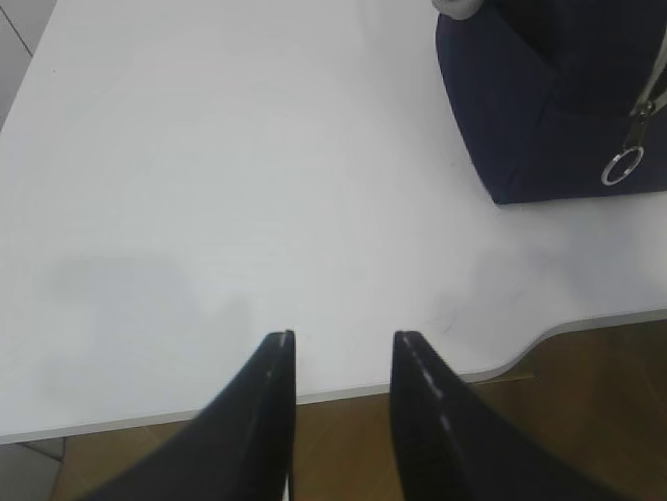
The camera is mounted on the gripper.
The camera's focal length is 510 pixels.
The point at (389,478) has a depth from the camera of 103.3 cm.
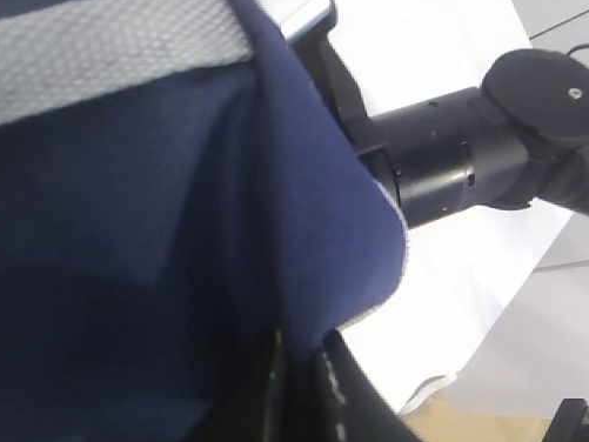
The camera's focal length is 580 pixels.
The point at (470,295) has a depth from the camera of 53.5 cm.
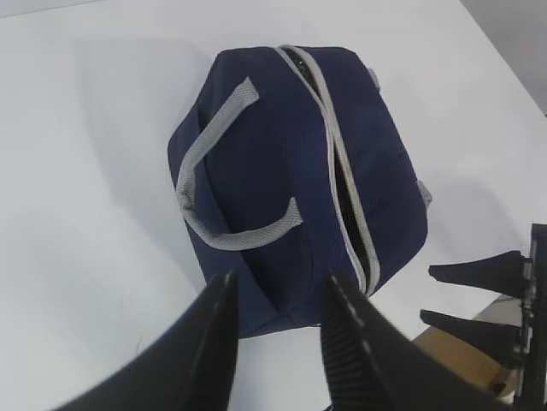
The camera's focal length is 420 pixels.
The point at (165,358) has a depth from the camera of 7.6 cm.
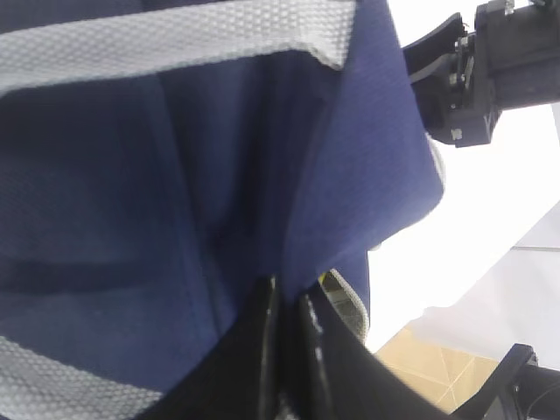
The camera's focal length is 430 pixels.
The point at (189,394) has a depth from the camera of 6.7 cm.
